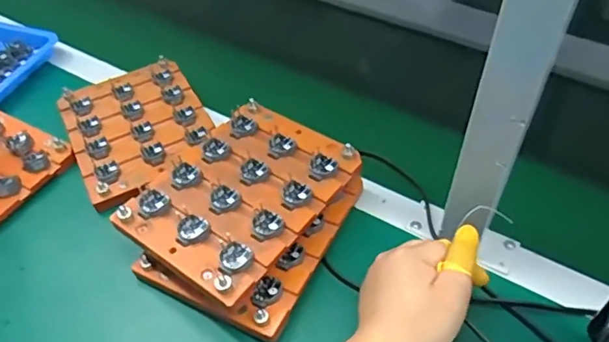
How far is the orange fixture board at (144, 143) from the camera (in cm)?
60.6
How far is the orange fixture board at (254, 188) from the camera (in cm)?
48.1
